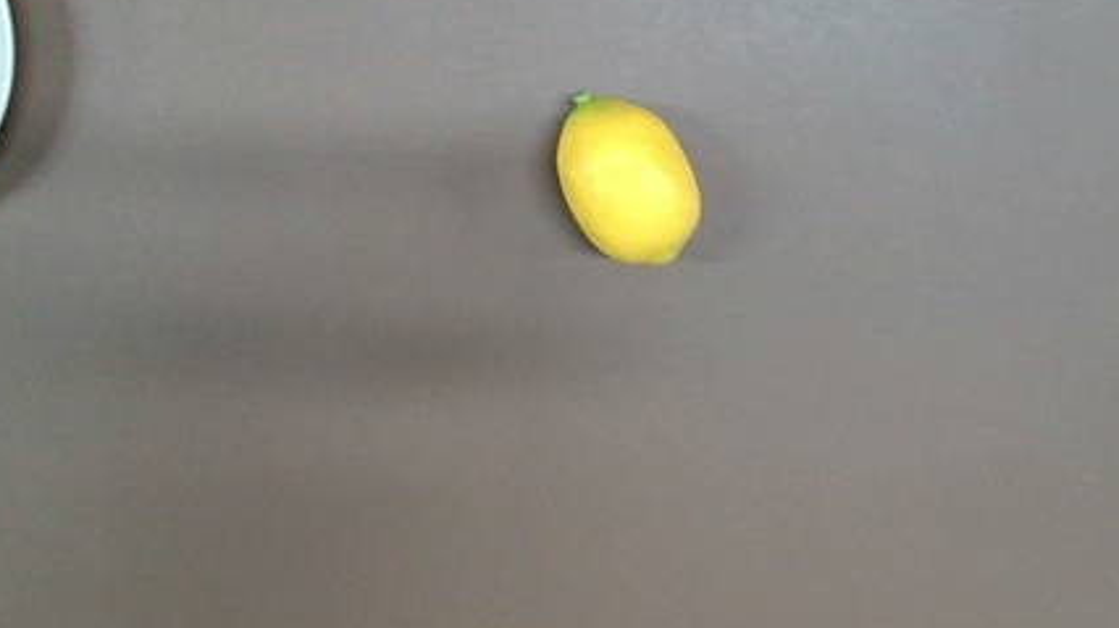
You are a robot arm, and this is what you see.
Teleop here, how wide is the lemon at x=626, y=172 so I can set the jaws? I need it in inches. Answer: 2.4
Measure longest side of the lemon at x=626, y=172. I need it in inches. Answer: 3.7
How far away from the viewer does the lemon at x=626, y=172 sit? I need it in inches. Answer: 19.1
